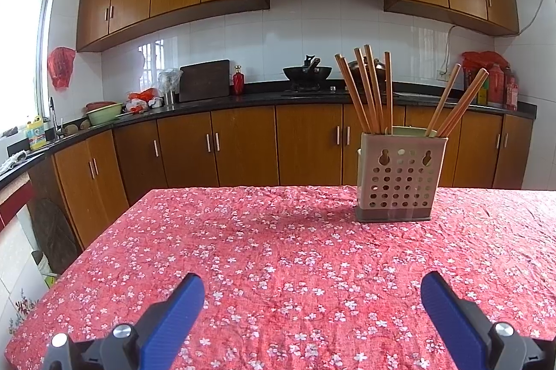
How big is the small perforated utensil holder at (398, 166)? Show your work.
Physical size ~ 15.5 cm
Edge pixels: (399, 221), (403, 126)
Size in the image = sqrt((403 - 399)**2 + (221 - 126)**2) = 95 px
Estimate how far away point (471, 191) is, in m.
0.522
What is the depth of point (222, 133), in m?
1.419
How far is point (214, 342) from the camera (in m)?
0.209
